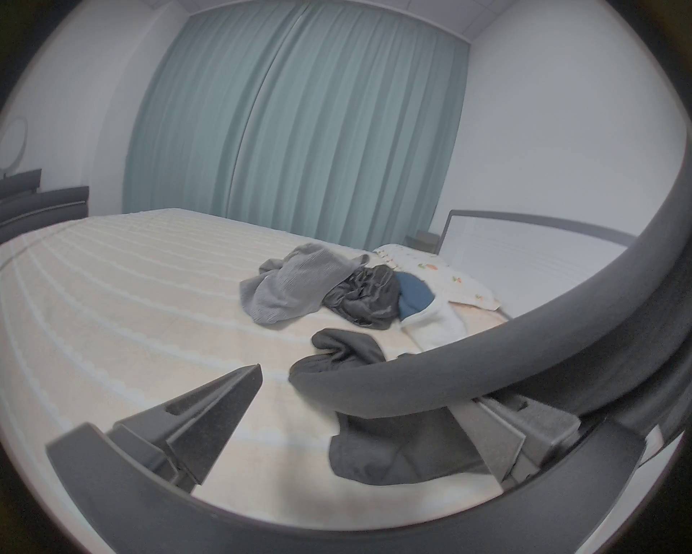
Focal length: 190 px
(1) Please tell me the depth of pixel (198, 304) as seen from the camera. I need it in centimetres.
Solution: 26 centimetres
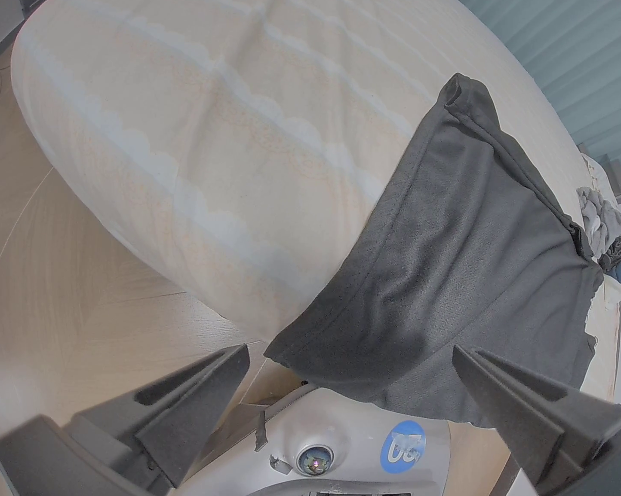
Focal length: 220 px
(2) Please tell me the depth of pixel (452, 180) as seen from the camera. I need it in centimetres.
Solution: 15 centimetres
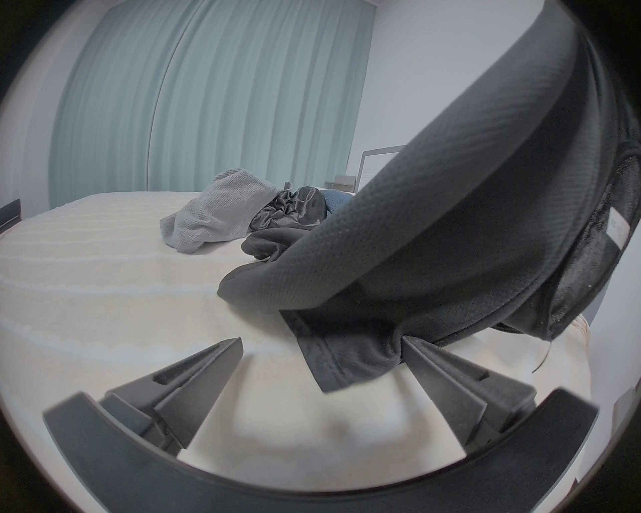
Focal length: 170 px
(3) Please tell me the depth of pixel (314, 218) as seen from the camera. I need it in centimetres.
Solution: 34 centimetres
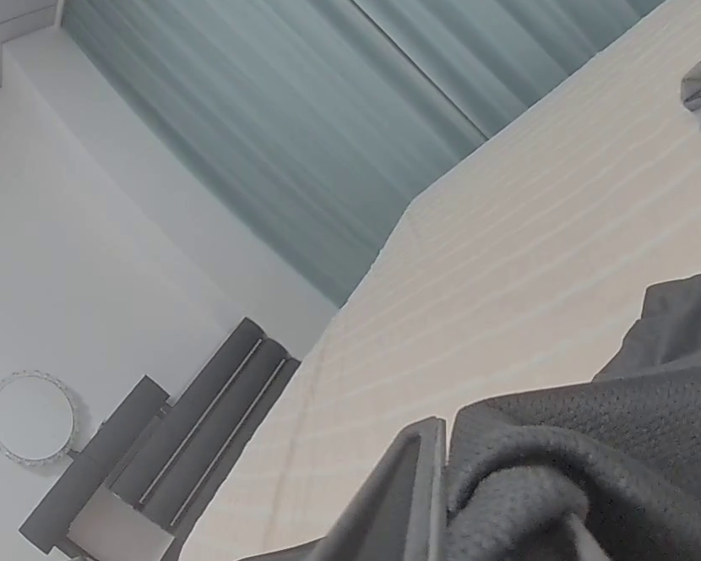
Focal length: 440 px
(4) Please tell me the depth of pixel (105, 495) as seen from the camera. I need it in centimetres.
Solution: 215 centimetres
